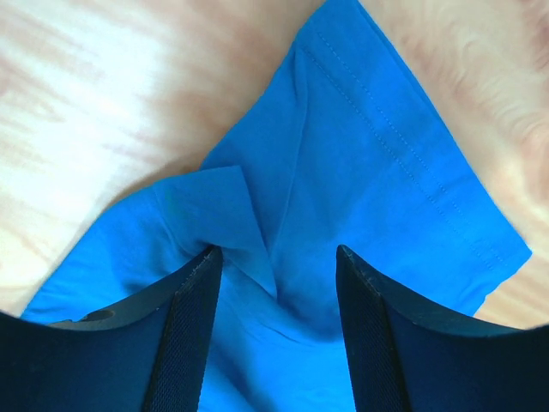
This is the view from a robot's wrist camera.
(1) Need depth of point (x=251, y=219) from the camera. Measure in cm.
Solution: 14.7 cm.
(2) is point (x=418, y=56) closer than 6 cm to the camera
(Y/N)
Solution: N.
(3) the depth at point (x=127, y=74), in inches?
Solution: 4.5 in.
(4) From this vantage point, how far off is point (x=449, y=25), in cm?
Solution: 12.3 cm.
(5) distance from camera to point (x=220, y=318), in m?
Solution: 0.171 m.
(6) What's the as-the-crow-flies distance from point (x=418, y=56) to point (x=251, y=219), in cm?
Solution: 9.3 cm.
